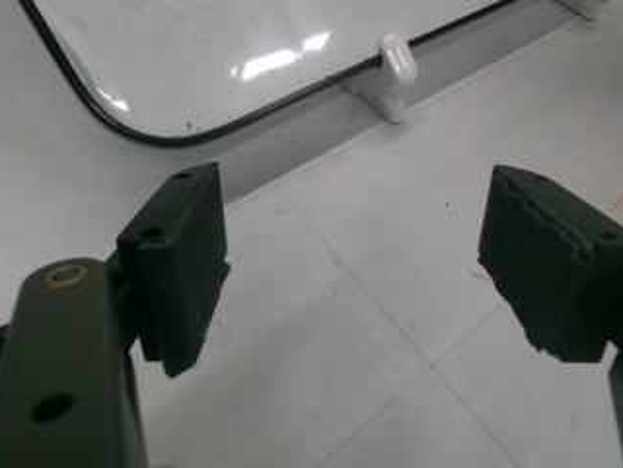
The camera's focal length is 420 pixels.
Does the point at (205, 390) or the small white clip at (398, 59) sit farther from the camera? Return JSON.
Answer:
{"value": "small white clip at (398, 59)"}
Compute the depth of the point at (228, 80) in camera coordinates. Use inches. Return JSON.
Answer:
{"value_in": 5.9}
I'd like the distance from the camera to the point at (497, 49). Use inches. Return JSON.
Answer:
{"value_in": 9.3}
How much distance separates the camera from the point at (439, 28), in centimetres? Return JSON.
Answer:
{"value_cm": 19.0}
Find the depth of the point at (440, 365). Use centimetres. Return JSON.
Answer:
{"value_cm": 14.0}
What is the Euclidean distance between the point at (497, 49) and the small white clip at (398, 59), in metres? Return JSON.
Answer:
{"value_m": 0.100}
